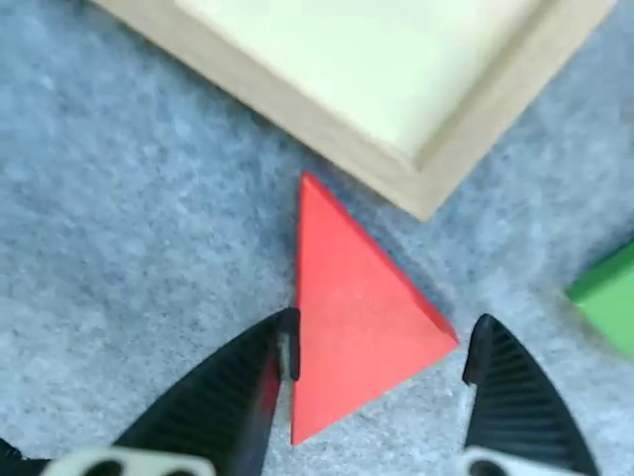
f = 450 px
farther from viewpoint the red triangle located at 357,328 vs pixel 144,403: pixel 144,403
